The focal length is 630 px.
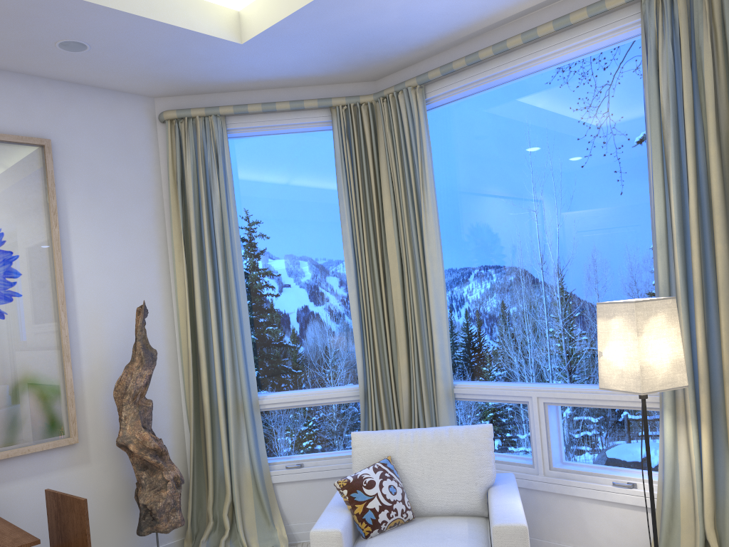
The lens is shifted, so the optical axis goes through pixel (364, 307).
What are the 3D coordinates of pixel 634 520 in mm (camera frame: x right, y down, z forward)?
(1133, 893, 2644)

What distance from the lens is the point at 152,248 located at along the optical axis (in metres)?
3.39

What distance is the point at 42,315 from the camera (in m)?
2.96

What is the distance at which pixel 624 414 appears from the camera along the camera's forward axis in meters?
2.66

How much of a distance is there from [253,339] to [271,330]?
11cm

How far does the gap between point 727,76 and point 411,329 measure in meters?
1.79

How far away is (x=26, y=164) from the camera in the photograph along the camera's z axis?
2954mm

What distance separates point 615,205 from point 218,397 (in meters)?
2.17

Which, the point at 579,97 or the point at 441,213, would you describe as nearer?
the point at 579,97

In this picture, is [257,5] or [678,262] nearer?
[678,262]

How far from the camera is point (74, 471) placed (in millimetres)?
3034

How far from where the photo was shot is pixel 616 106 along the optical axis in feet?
8.73

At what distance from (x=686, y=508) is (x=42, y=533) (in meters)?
2.79

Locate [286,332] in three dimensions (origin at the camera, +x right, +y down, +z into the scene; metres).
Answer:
(-0.44, 0.14, 3.55)

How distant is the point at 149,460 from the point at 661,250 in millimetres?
2444

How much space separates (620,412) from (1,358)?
107 inches

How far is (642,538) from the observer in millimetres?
2625

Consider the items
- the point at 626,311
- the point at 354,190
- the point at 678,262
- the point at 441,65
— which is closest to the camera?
the point at 626,311

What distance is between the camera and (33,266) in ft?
9.67

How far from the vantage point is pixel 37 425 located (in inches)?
115

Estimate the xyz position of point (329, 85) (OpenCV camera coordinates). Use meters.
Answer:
(-0.19, -1.23, 3.49)

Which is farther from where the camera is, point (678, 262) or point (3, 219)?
point (3, 219)

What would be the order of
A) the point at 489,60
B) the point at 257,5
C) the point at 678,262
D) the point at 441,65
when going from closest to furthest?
the point at 678,262 → the point at 257,5 → the point at 489,60 → the point at 441,65
